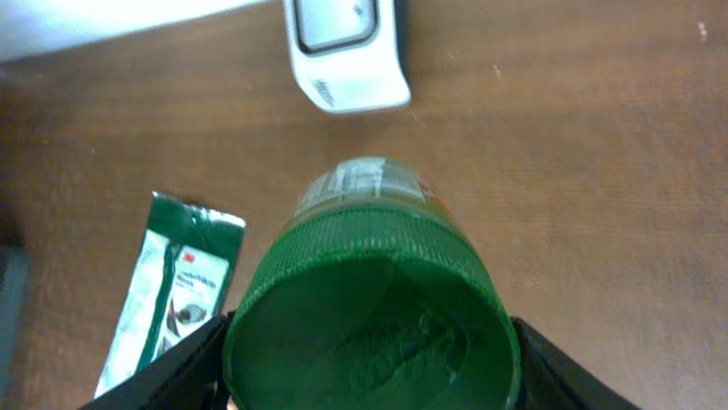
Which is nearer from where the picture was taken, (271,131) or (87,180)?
(271,131)

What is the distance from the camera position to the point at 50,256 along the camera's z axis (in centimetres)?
51.5

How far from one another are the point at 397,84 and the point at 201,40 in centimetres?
29.5

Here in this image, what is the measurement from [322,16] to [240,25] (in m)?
0.19

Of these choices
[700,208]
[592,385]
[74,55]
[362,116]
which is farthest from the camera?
[74,55]

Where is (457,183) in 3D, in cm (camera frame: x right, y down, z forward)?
(7.8, -1.6, 29.7)

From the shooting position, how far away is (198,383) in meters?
0.06

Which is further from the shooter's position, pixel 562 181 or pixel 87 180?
pixel 87 180

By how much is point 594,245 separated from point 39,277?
0.68 meters

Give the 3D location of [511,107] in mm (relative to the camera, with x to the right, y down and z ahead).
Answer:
(118, -75, 289)

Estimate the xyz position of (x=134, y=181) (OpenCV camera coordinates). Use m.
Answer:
(-0.286, -0.028, 0.465)

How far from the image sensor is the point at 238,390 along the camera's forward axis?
79 millimetres

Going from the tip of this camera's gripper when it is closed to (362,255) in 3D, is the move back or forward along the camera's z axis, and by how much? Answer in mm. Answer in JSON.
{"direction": "back", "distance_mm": 25}

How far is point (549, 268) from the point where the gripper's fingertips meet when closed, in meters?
0.21

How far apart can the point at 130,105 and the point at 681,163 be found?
1.933 feet

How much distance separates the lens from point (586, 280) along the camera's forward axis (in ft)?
0.82

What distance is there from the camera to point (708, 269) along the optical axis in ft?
0.74

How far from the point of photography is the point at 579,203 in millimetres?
259

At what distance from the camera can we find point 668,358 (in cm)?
22.6

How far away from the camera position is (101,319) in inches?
17.68

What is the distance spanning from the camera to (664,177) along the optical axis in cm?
24.1

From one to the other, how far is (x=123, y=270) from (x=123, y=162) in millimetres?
142

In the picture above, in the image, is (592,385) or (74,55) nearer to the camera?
(592,385)

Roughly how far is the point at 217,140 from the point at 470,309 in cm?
39.8

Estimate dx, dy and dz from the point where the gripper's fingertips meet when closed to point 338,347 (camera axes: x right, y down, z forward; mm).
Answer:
(-5, -2, -11)

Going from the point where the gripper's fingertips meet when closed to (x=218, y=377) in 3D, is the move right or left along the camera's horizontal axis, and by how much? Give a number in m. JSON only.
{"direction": "left", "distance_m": 0.026}

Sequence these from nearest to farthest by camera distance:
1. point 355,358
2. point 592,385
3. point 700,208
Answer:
point 592,385 → point 355,358 → point 700,208
